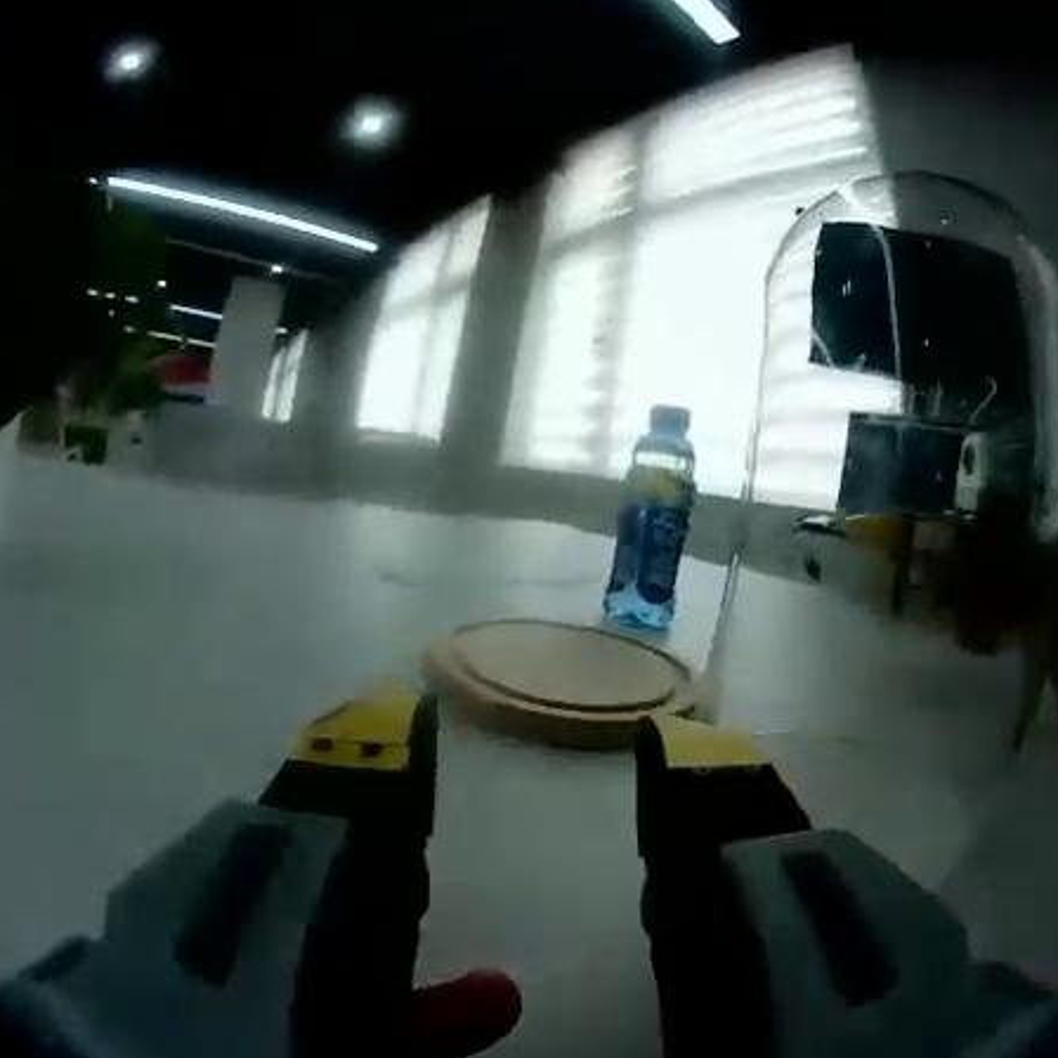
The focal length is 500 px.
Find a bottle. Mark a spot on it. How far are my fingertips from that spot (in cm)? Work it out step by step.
Where the fingertips would meet: at (548, 689), depth ~ 12.4 cm
Bottle: at (662, 478), depth ~ 45.8 cm
Ahead = object depth - fingertip depth = 45.8 - 12.4 = 33.4 cm
Right of the fingertips ~ 9.9 cm
Down from the fingertips ~ -6.7 cm
Straight-line distance = sqrt(ahead**2 + right**2 + down**2) = sqrt(33.4**2 + 9.9**2 + (-6.7)**2) = 35.5 cm
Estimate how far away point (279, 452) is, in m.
1.023
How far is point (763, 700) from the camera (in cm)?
32.0
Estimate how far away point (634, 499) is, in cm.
47.2
